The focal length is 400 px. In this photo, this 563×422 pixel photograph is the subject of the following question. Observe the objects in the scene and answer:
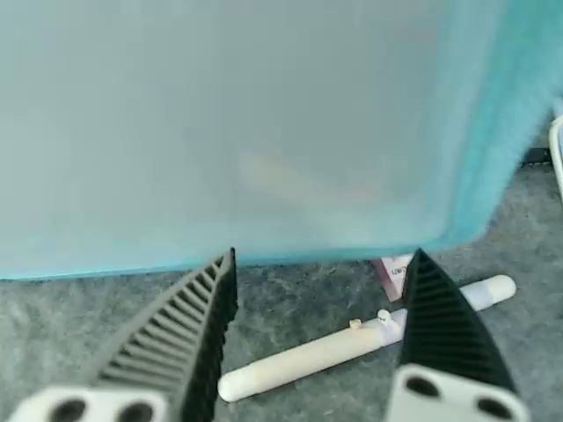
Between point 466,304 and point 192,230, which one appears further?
point 192,230

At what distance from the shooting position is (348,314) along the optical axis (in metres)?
0.173

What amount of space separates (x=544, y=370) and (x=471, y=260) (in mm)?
53

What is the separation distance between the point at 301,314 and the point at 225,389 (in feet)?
0.141

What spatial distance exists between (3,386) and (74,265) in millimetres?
55

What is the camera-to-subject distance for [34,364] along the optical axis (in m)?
0.167

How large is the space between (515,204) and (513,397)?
0.471ft

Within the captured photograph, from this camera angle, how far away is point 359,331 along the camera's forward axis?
6.53 inches

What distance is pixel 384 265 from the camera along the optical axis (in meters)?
0.176

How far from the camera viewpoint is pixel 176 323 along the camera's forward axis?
0.095 metres

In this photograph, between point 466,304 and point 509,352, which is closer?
point 466,304

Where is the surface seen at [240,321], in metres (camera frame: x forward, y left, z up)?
(0.173, 0.018, -0.047)

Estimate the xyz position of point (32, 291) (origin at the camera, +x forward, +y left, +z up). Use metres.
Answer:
(0.178, 0.111, -0.035)

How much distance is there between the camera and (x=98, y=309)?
17.5cm

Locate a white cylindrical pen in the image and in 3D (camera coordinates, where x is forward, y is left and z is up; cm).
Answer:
[303, 359], at (16.3, -0.9, -5.9)

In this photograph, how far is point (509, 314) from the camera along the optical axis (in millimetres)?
173

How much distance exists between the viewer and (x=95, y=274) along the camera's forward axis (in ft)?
0.592

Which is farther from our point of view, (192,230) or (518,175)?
(518,175)
